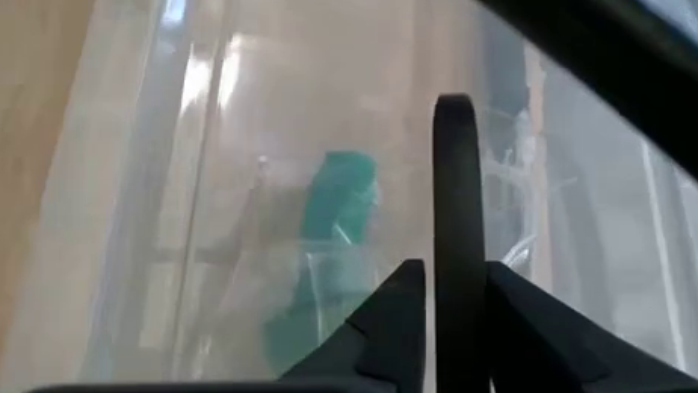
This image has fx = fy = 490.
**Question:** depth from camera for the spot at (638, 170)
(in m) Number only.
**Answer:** 0.329

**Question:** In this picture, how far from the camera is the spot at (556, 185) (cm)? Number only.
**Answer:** 31.3

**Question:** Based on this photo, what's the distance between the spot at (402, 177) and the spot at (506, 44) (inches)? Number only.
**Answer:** 5.3

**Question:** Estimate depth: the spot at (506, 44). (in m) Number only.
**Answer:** 0.342

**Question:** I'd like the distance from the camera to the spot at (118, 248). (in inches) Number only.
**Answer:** 10.2

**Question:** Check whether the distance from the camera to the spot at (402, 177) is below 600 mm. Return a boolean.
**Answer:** true

